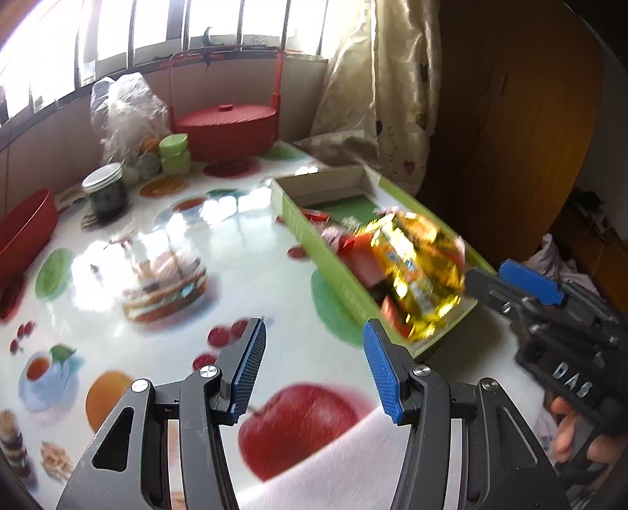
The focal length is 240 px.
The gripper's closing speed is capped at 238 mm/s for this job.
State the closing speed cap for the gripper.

238 mm/s

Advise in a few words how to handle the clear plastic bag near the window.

Pinch gently, avoid tearing it

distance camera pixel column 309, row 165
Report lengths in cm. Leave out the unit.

39.7

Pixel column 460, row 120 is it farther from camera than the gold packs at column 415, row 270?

yes

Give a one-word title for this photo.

Tabletop

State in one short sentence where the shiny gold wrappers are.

The shiny gold wrappers are in the open green-edged box.

